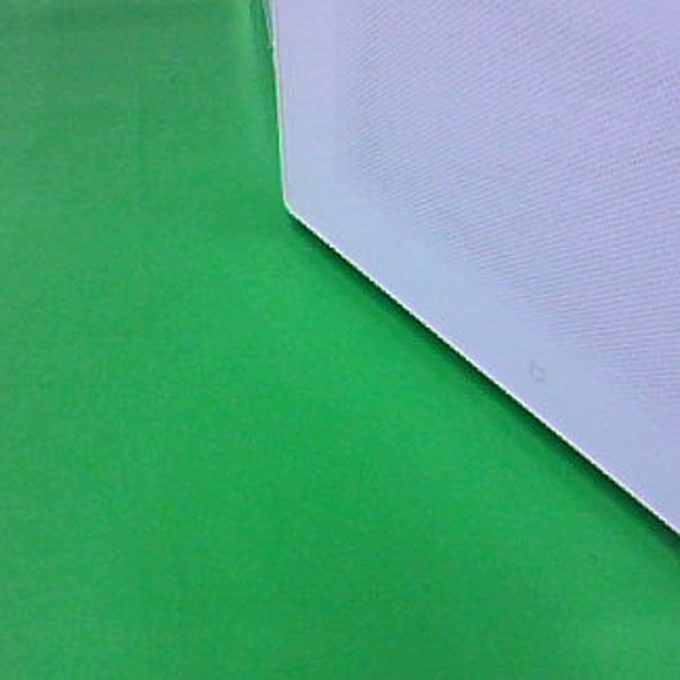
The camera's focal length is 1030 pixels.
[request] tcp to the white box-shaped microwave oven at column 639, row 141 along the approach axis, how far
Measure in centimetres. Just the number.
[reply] 22.5
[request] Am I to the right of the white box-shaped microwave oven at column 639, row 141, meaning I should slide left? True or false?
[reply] false
